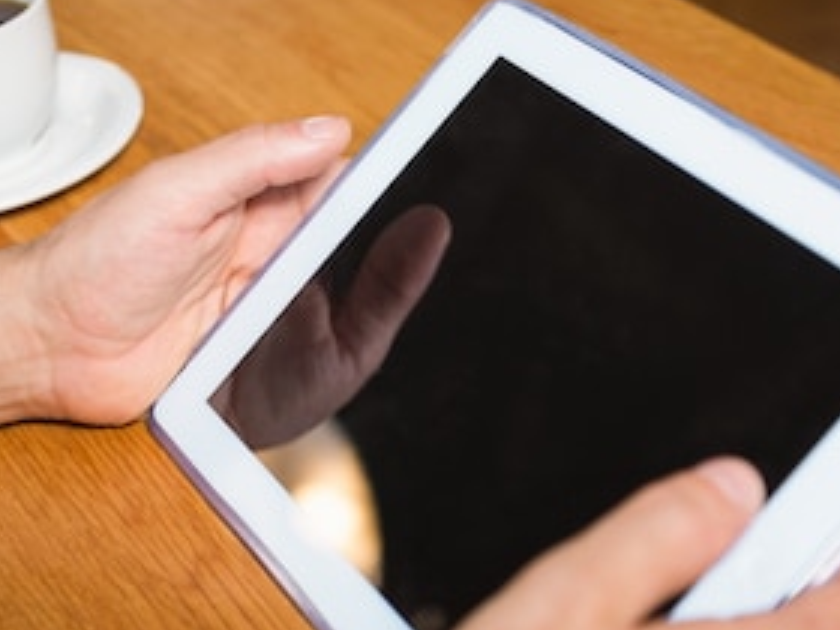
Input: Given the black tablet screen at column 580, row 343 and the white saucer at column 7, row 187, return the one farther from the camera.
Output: the white saucer
